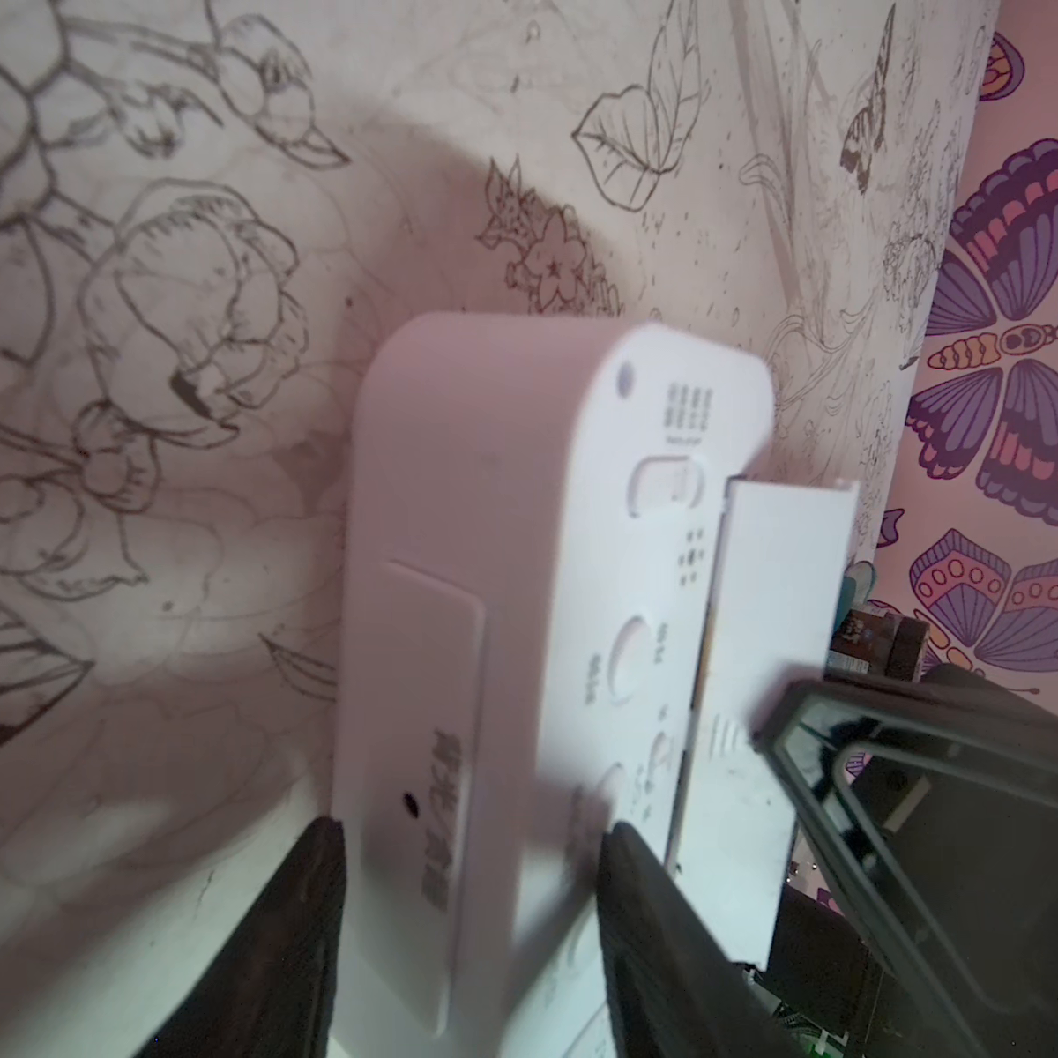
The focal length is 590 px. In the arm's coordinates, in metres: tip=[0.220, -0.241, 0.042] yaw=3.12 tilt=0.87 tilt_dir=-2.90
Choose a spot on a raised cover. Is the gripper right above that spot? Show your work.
Raised cover: at (771, 594)
Where the gripper would land: (475, 855)
Gap right in the picture ≈ 0.060 m
Gap up in the picture ≈ 0.029 m
Picture right, in the arm's axes = (cos(yaw), sin(yaw)) = (cos(3.12), sin(3.12)) = (-1.000, 0.022)
Picture up, in the arm's axes = (-sin(yaw), cos(yaw)) = (-0.022, -1.000)
Move = gap right × picture right + gap up × picture up = 0.060 × (-1.000, 0.022) + 0.029 × (-0.022, -1.000) = (-0.061, -0.028) m
Target = tip + move = (0.220, -0.241) + (-0.061, -0.028) = (0.159, -0.269) m
Length of the move = √((-0.061)² + (-0.028)²) = 0.067 m
Lined up (within 0.02 m)? 0.067 ≥ 0.02, so no
